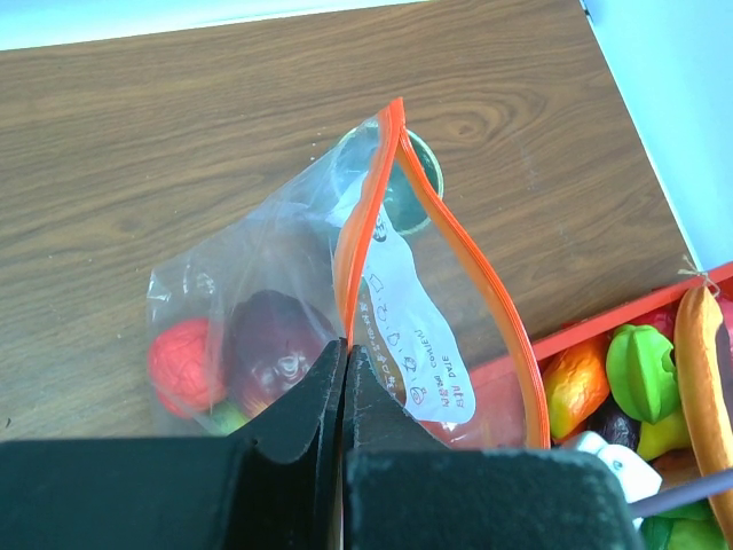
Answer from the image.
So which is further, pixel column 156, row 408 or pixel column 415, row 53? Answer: pixel column 415, row 53
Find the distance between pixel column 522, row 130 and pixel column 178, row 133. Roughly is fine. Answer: 36 cm
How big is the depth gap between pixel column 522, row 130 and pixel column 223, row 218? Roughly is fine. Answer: 13 cm
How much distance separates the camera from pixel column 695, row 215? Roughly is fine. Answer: 59 cm
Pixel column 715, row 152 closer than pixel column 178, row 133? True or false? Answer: false
